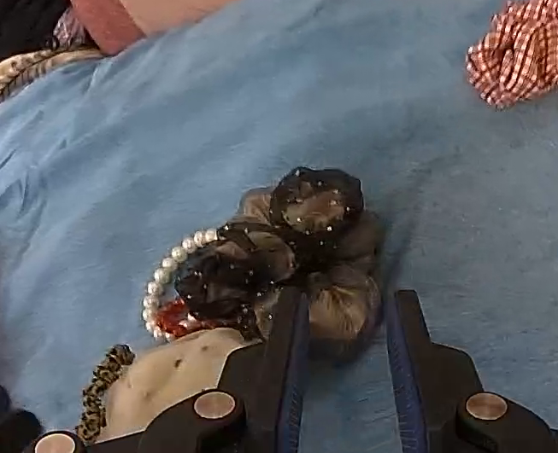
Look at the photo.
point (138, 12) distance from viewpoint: 60 centimetres
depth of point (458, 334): 20 centimetres
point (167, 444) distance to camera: 7 centimetres
